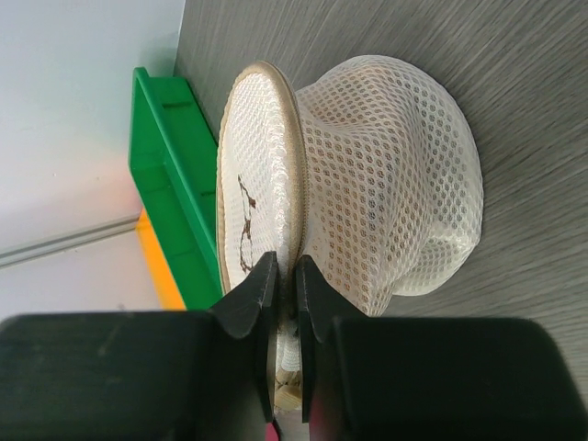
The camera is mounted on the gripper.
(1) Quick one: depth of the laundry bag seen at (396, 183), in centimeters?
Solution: Looks like 16.9 centimeters.
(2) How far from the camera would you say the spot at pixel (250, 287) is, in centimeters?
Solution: Estimated at 10.4 centimeters.
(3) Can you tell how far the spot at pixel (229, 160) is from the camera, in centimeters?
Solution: Estimated at 20.2 centimeters.
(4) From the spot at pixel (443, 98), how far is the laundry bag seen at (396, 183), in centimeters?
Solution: About 5.7 centimeters.
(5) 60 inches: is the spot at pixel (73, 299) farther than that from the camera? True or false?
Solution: false
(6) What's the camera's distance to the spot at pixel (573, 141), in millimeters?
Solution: Approximately 156 millimeters.
